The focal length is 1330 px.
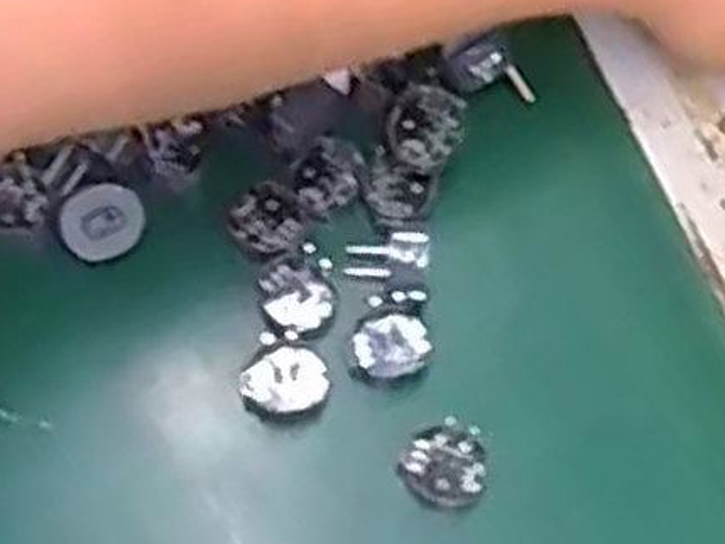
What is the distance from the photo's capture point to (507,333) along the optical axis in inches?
18.45

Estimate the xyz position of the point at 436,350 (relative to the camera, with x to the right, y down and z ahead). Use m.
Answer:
(0.026, 0.027, 0.463)

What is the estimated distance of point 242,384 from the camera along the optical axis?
0.45 metres

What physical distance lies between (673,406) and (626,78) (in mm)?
124

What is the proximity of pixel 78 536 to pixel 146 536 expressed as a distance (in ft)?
0.07

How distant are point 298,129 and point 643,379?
149 millimetres

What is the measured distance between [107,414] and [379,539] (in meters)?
0.10

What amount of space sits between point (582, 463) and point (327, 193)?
0.13 metres

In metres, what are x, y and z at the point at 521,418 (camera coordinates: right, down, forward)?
(0.054, 0.050, 0.457)

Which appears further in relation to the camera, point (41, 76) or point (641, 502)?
point (641, 502)

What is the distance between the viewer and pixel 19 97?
35.0 cm

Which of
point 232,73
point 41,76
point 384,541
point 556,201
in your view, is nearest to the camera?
point 41,76

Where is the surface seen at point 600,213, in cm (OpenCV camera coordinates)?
(8.6, -2.1, 48.6)

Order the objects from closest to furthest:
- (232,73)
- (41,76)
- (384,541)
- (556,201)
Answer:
(41,76) → (232,73) → (384,541) → (556,201)

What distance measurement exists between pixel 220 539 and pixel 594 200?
18.0cm

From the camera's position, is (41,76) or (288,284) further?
(288,284)

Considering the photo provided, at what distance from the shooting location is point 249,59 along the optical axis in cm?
37.9

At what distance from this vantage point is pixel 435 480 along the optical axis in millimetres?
442

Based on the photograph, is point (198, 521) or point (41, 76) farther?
point (198, 521)

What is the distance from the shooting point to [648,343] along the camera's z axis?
470 millimetres

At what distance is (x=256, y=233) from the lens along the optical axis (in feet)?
1.53

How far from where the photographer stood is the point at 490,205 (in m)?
0.48

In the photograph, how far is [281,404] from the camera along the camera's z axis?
45.0 cm
